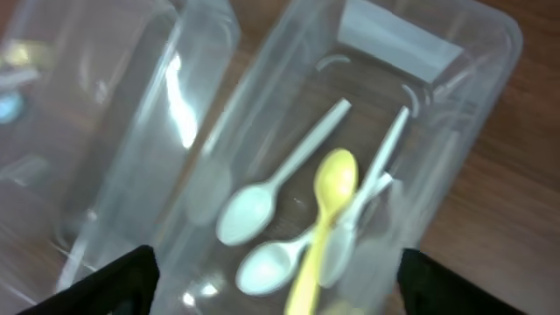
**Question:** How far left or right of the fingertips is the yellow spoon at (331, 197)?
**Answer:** Right 1.8 inches.

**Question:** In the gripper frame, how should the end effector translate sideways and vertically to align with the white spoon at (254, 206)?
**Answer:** Left 0.8 inches / down 2.9 inches.

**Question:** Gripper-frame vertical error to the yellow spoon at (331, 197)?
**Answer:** Down 2.4 inches.

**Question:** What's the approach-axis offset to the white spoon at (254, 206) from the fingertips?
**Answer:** About 5.5 inches.

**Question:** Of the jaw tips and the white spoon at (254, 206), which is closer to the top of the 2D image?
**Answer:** The white spoon at (254, 206).

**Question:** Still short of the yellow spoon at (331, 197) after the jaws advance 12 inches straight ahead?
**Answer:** No.

